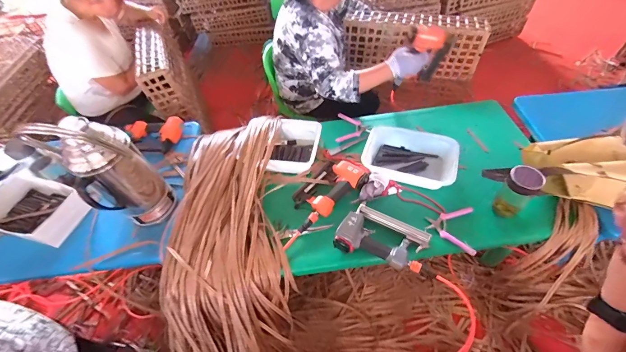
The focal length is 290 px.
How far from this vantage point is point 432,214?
85.2cm

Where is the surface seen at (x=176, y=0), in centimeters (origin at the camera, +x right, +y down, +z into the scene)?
(-104.7, -134.1, 221.8)

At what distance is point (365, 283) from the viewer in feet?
3.801

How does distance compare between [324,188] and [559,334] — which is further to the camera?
[559,334]

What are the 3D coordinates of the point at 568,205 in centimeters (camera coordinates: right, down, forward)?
(72.9, 8.3, 82.7)

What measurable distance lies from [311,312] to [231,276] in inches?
18.11

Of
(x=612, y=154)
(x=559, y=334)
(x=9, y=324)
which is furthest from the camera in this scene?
(x=559, y=334)

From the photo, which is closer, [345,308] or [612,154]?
[612,154]

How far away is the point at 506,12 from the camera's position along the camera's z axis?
2.246 meters

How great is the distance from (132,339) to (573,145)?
162.6 centimetres

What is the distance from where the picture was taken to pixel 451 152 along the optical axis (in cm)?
95.9

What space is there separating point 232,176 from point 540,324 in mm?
1192

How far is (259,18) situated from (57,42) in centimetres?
143.2

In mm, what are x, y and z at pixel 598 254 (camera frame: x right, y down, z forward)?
(1162, 320, 1179)

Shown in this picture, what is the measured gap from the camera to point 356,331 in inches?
42.13

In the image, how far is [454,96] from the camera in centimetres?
146.9

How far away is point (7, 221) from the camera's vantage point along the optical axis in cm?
91.4

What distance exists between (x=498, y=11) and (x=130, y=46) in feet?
8.251

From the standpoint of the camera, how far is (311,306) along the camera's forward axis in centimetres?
110.0

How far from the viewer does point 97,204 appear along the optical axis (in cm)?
71.3

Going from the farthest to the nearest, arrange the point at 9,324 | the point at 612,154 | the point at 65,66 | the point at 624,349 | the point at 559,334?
the point at 65,66 > the point at 559,334 > the point at 612,154 > the point at 9,324 > the point at 624,349

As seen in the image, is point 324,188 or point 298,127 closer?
point 324,188

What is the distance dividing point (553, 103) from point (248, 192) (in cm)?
116.2
